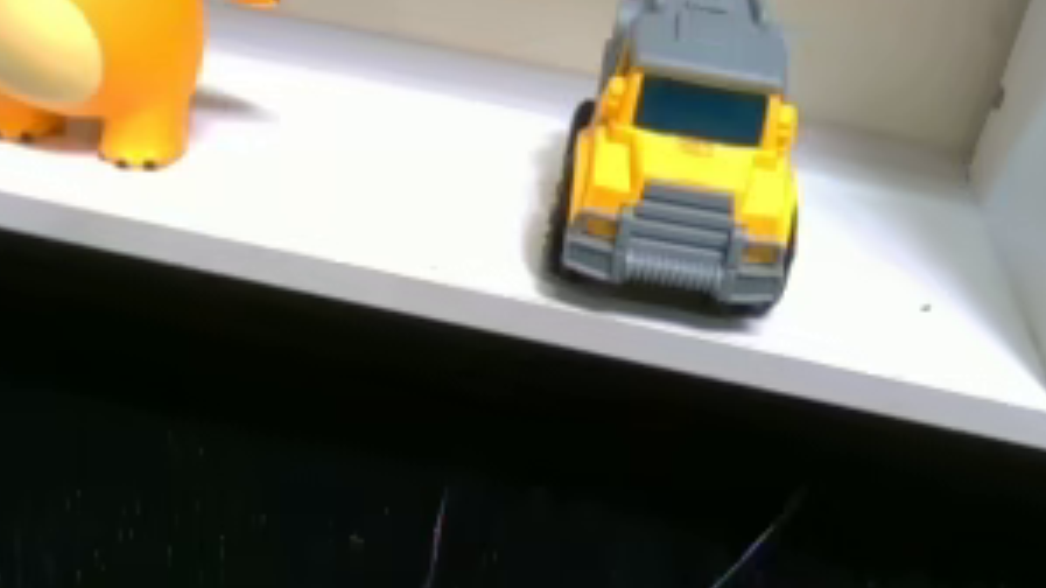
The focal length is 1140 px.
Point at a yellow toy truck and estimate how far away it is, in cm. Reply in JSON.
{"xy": [687, 138], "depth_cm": 28.3}
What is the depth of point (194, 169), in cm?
32.9
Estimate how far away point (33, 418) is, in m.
0.372
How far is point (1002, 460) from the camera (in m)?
0.433
